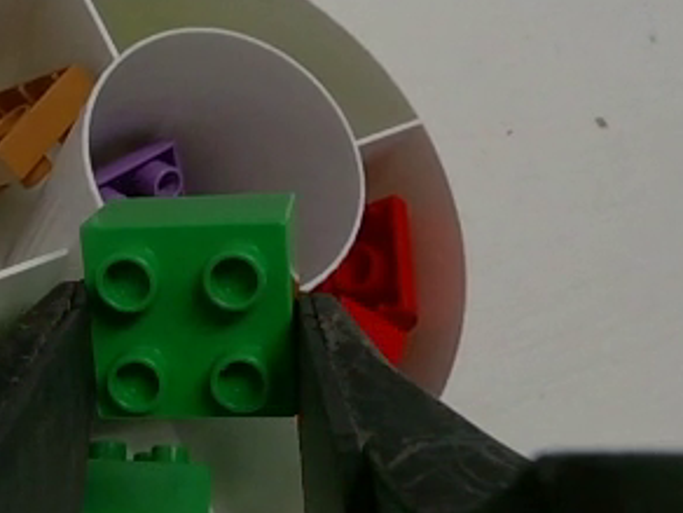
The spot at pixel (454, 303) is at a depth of 9.2 inches.
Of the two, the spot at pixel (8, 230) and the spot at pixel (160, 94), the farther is the spot at pixel (8, 230).
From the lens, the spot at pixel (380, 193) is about 9.8 inches away.
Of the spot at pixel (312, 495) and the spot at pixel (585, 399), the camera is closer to the spot at pixel (312, 495).
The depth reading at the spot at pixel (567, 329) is 14.7 inches.
